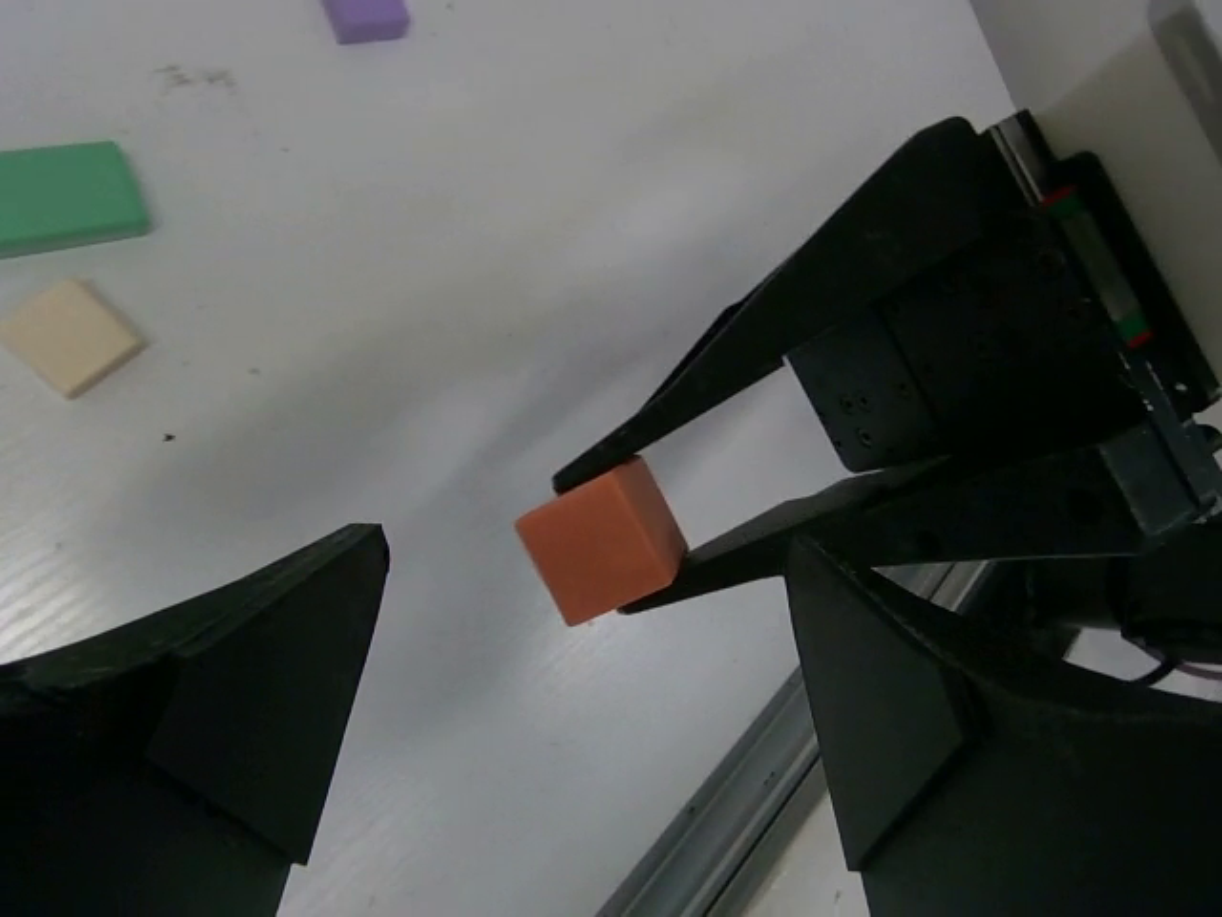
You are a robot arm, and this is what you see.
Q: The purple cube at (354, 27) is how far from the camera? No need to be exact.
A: approximately 31 centimeters
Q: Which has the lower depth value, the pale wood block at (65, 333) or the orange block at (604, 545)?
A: the orange block
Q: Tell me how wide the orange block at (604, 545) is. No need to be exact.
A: approximately 4 centimeters
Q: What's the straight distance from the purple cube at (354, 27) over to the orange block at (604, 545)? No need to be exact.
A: approximately 26 centimeters
